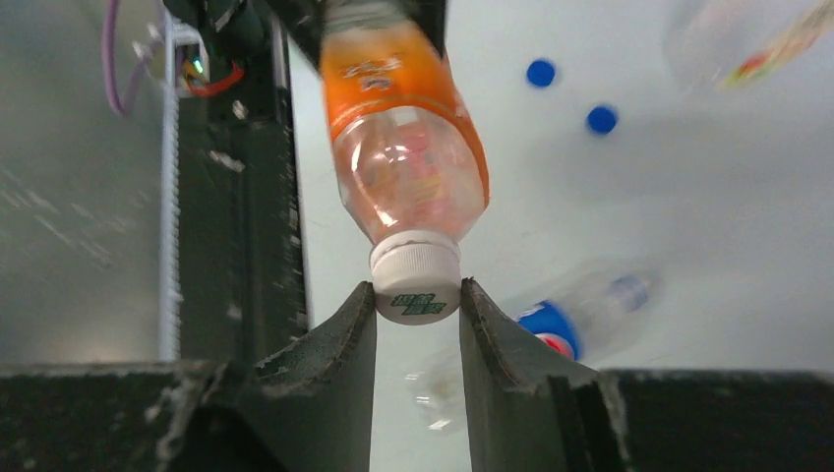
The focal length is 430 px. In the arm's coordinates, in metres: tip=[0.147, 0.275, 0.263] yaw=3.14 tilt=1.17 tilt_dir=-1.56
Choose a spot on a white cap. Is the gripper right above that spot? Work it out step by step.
White cap: at (416, 283)
Spot straight below the gripper: (418, 287)
Error right in the image ≈ 0.000 m
Error up in the image ≈ -0.002 m
Image right, in the arm's axes = (cos(yaw), sin(yaw)) = (cos(3.14), sin(3.14)) = (-1.000, 0.002)
Image up, in the arm's axes = (-sin(yaw), cos(yaw)) = (-0.002, -1.000)
Move = error right × image right + error up × image up = 0.000 × (-1.000, 0.002) + (-0.002) × (-0.002, -1.000) = (0.000, 0.002) m
Target = tip + move = (0.147, 0.275) + (0.000, 0.002) = (0.147, 0.277) m
Length of the move = √(0.000² + 0.002²) = 0.002 m
Lined up (within 0.02 m)? 0.002 < 0.02, so yes
